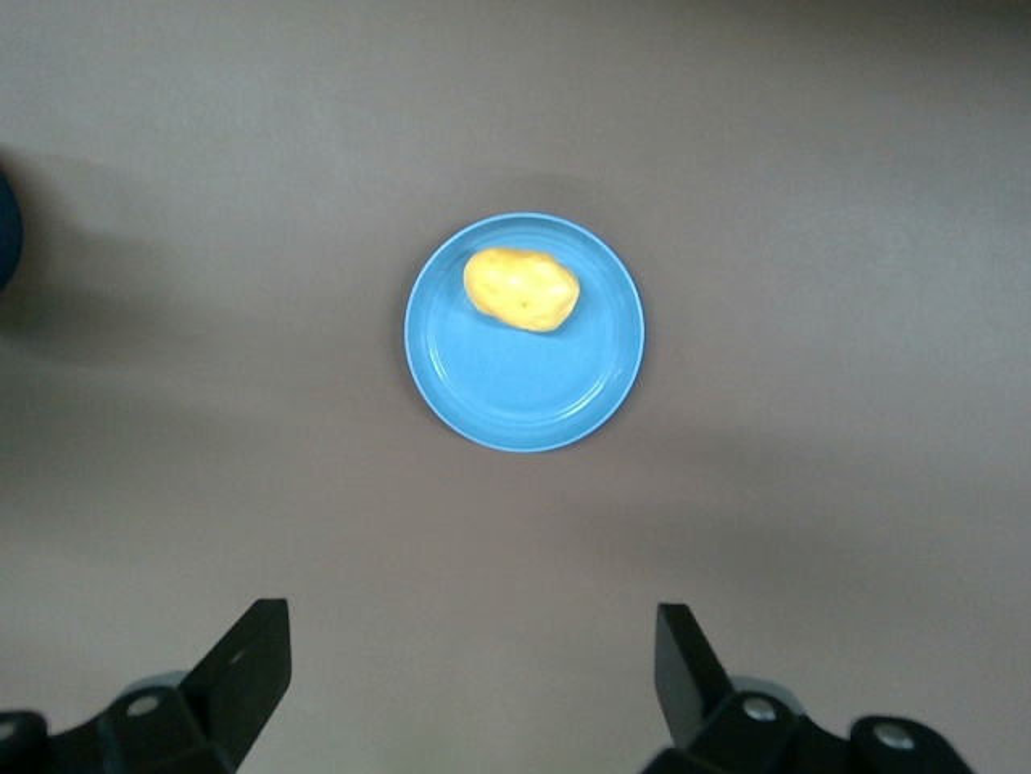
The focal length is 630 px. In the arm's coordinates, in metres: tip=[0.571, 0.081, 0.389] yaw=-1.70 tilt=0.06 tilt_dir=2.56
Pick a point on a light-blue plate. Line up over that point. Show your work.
Light-blue plate: at (521, 391)
Spot straight below the gripper: (514, 384)
Gap right in the image ≈ 0.006 m
Gap up in the image ≈ -0.006 m
Image right, in the arm's axes = (cos(yaw), sin(yaw)) = (cos(-1.70), sin(-1.70)) = (-0.129, -0.992)
Image up, in the arm's axes = (-sin(yaw), cos(yaw)) = (0.992, -0.129)
Move = gap right * image right + gap up * image up = 0.006 * (-0.129, -0.992) + (-0.006) * (0.992, -0.129) = (-0.007, -0.005) m
New position = tip + move = (0.571, 0.081) + (-0.007, -0.005) = (0.564, 0.076) m
Length of the move = sqrt((-0.007)^2 + (-0.005)^2) = 0.009 m
Already lined up (within 0.02 m)? 0.009 < 0.02, so yes
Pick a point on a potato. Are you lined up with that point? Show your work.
Potato: at (524, 289)
Spot straight below the gripper: (514, 384)
Gap right in the image ≈ 0.010 m
Gap up in the image ≈ 0.081 m
Image right, in the arm's axes = (cos(yaw), sin(yaw)) = (cos(-1.70), sin(-1.70)) = (-0.129, -0.992)
Image up, in the arm's axes = (-sin(yaw), cos(yaw)) = (0.992, -0.129)
Move = gap right * image right + gap up * image up = 0.010 * (-0.129, -0.992) + 0.081 * (0.992, -0.129) = (0.079, -0.020) m
New position = tip + move = (0.571, 0.081) + (0.079, -0.020) = (0.650, 0.061) m
Length of the move = sqrt(0.079^2 + (-0.020)^2) = 0.081 m
Lined up (within 0.02 m)? 0.081 >= 0.02, so no
